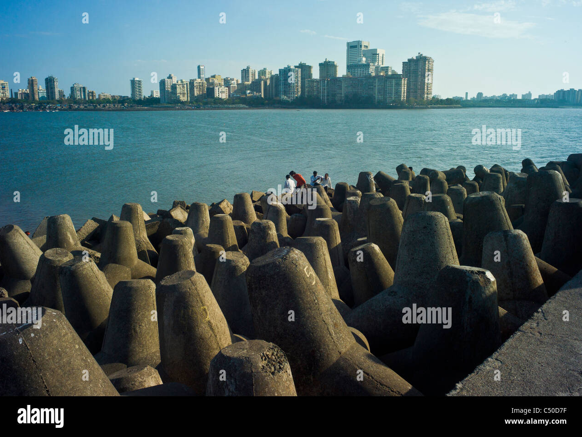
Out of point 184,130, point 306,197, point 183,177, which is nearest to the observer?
point 306,197

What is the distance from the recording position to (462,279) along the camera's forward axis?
2.79 metres

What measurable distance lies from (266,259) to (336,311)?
485 mm

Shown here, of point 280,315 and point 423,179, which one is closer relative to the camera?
point 280,315

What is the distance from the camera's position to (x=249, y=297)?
8.52 ft

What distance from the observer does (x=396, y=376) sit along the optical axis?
248cm

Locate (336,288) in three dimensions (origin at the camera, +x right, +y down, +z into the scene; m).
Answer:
(0.42, 0.64, 4.26)

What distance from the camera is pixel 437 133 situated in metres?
49.7

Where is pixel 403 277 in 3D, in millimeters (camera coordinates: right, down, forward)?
(897, 473, 3733)

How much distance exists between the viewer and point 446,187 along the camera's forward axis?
28.0 ft

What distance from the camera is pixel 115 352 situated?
335 centimetres

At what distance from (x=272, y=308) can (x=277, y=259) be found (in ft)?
0.85

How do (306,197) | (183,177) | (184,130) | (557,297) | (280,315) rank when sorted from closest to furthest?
(280,315)
(557,297)
(306,197)
(183,177)
(184,130)

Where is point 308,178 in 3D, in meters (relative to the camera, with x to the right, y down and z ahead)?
(0.79, -1.83, 21.42)

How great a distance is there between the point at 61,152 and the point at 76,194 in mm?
16491

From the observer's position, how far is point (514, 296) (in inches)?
143

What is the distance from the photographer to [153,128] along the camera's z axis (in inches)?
2254

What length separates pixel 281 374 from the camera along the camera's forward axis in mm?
2041

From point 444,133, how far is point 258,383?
51.8 meters

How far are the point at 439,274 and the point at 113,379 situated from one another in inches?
80.0

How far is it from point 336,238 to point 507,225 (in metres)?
1.90

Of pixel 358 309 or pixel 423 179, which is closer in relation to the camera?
pixel 358 309
